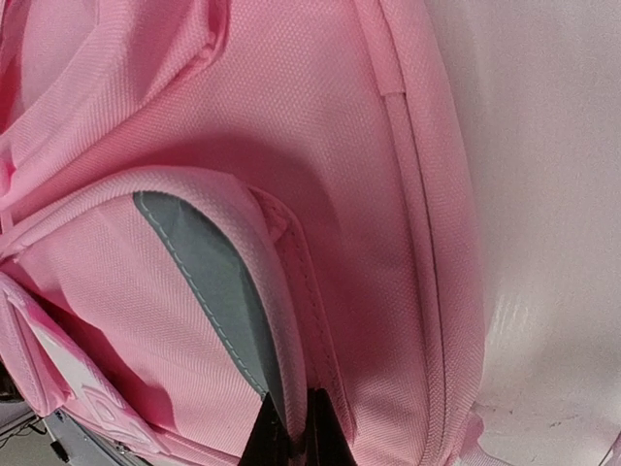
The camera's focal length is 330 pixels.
[request] What depth would a depth sensor at the camera report for the spot at 457,89?
A. 8.0 centimeters
B. 3.1 centimeters
C. 12.8 centimeters
D. 4.9 centimeters
[reply] C.
[request] Give me the direct distance from the spot at 450,154 to the bag at 320,194.
A. 5.3 centimeters
B. 3.0 centimeters
[reply] A.
[request] From the camera, how far is the bag at 320,194?
A. 6.6 centimeters
B. 13.4 centimeters
[reply] B.
[request] The spot at 410,246 is how far from the camera?
A. 4.2 centimeters
B. 7.3 centimeters
C. 12.6 centimeters
[reply] C.
[request] The spot at 87,19 from the spot at 410,246, distance?
A. 23.1 centimeters
B. 16.3 centimeters
[reply] A.
[request] Say whether the spot at 87,19 is located less than 30 centimeters from the camera that shot this.
A. Yes
B. No
[reply] A.
[request] Tell me the distance from the camera to the spot at 531,220.
A. 22.3 centimeters
B. 12.5 centimeters
C. 70.3 centimeters
D. 39.6 centimeters
[reply] B.
